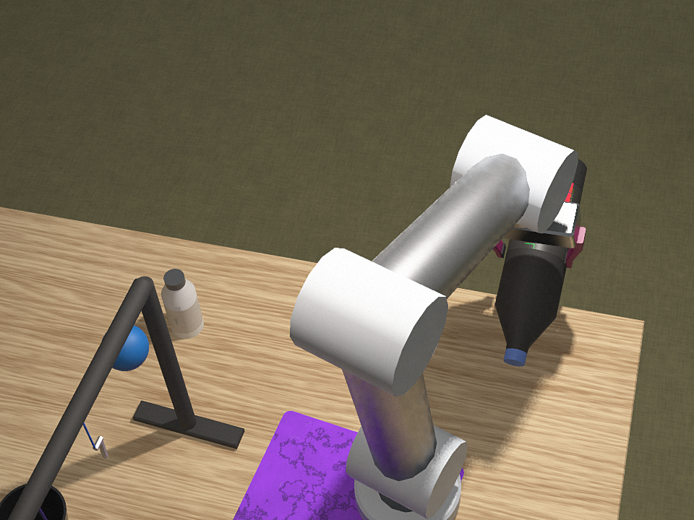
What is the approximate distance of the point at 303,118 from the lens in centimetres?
302.6

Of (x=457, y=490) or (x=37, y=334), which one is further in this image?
(x=37, y=334)

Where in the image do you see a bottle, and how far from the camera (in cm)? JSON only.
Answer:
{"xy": [181, 305], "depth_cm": 174.3}

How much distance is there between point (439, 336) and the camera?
1.222 meters

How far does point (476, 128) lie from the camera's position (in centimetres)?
145.1

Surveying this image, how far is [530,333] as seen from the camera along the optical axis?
5.489 ft

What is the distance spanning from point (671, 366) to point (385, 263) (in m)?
1.494

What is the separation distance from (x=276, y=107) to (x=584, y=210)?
0.818m

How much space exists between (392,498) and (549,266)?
1.310ft

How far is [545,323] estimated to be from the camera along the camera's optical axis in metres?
1.681

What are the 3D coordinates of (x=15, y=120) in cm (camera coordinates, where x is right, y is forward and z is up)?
(-84.6, 307.3, 35.7)

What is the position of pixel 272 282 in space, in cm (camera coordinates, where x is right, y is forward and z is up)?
(-11.6, 186.7, -3.4)

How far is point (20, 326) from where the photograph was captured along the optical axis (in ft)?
6.043

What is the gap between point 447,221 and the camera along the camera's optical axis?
129.1cm

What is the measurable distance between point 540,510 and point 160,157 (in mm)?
1641

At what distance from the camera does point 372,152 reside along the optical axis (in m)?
2.947

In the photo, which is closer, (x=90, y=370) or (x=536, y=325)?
(x=90, y=370)
